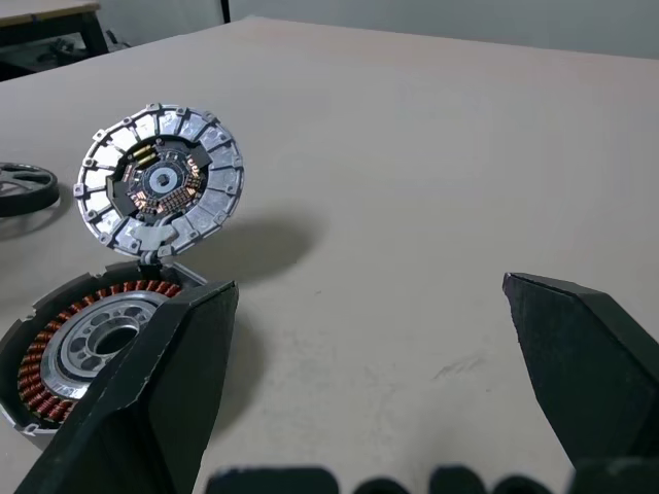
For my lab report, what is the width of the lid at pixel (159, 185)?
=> Approx. 8.7 centimeters
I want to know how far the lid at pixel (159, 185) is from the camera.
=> Approx. 21.4 centimeters
